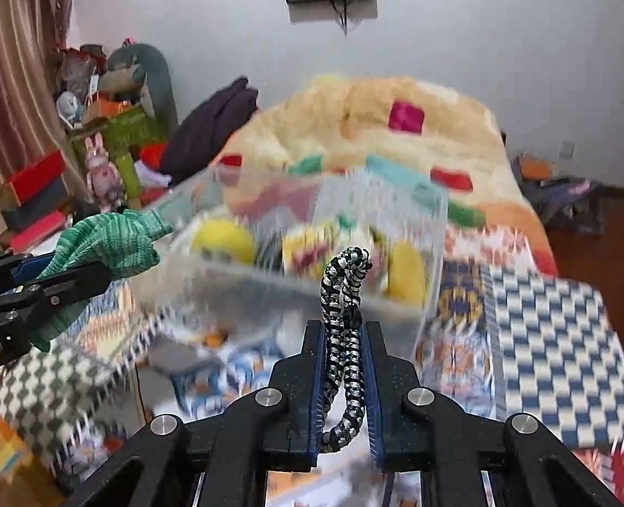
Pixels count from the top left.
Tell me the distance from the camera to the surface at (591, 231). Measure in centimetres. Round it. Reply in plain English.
From where the picture was taken, the surface at (591, 231) is about 113 cm away.

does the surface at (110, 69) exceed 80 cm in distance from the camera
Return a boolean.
True

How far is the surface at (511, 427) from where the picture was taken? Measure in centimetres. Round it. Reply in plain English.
The camera sees the surface at (511, 427) at a depth of 6 cm.

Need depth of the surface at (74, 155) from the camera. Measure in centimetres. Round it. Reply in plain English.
In this image, the depth of the surface at (74, 155) is roughly 147 cm.

